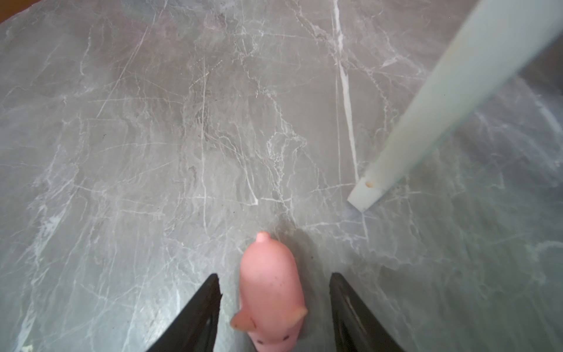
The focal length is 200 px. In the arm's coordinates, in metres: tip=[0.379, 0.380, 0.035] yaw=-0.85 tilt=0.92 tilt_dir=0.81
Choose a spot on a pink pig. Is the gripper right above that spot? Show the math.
Pink pig: at (271, 292)
Spot straight below the gripper: (276, 284)
Error right in the image ≈ -0.002 m
Error up in the image ≈ -0.002 m
Image right, in the arm's axes = (cos(yaw), sin(yaw)) = (cos(-0.85), sin(-0.85)) = (0.660, -0.751)
Image up, in the arm's axes = (-sin(yaw), cos(yaw)) = (0.751, 0.660)
Move = error right * image right + error up * image up = -0.002 * (0.660, -0.751) + (-0.002) * (0.751, 0.660) = (-0.003, 0.000) m
Goal = tip + move = (0.379, 0.380) + (-0.003, 0.000) = (0.376, 0.380) m
Distance to move = sqrt((-0.003)^2 + 0.000^2) = 0.003 m
Lined up (within 0.02 m)? 0.003 < 0.02, so yes
